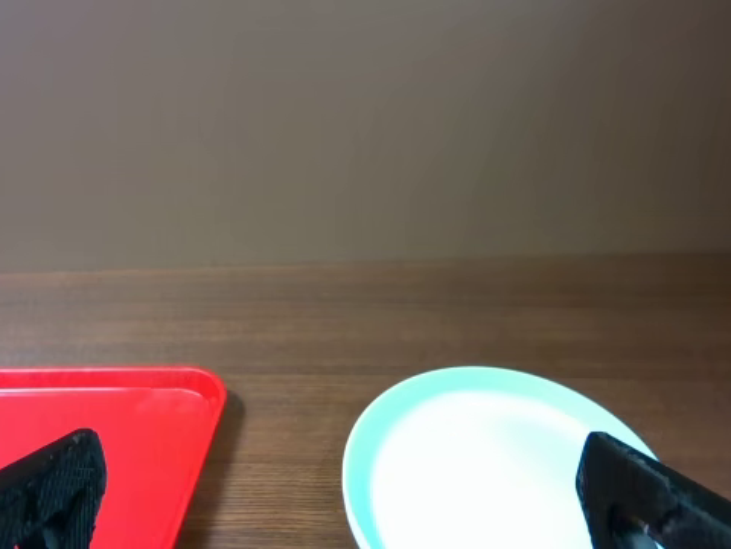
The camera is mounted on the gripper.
point <288, 104> range from camera = 21.3 inches
lens-to-plate located at <352, 502> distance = 10.9 inches
depth at point <49, 131> = 21.4 inches
point <488, 200> depth value = 23.6 inches
